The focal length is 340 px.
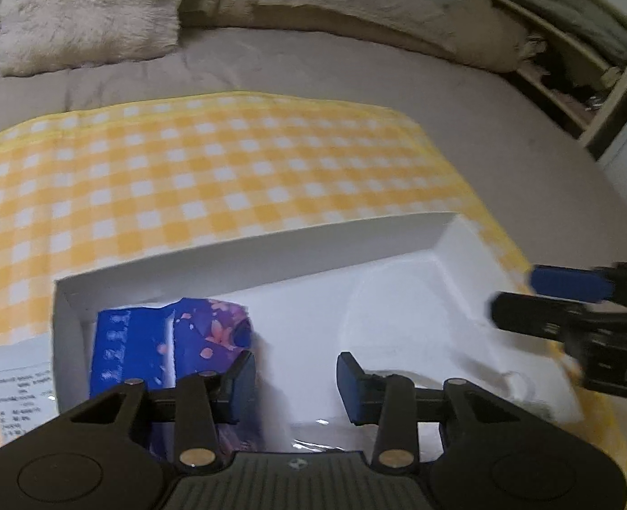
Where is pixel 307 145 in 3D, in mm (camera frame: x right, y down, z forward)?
(-5, -123, 366)

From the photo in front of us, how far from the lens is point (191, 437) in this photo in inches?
2.50

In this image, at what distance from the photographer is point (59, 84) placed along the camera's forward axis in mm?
340

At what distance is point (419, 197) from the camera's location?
37.5cm

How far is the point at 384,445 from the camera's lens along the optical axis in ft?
0.207

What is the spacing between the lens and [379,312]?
249 millimetres

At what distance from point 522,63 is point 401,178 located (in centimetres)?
125.5

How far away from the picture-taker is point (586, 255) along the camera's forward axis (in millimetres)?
455

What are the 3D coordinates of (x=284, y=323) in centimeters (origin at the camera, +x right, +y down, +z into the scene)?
(-1.9, 4.6, 22.1)

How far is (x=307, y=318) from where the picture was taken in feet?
0.751

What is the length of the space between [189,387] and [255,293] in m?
0.141

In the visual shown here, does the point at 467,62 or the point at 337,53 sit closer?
the point at 337,53

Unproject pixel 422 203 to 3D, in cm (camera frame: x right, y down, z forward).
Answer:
(12.5, -6.0, 36.9)

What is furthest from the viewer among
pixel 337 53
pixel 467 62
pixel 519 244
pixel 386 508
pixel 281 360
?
pixel 467 62

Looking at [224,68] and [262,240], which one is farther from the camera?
[224,68]

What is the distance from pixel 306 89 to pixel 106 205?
34.6 cm

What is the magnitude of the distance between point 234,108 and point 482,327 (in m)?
0.359

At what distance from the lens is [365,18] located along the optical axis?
0.707 metres

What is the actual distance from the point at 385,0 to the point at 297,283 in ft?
2.878

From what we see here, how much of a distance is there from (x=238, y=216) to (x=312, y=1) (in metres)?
0.661

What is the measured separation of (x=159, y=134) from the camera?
1.027 ft

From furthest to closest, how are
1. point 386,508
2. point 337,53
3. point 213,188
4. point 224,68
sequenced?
point 337,53
point 224,68
point 213,188
point 386,508
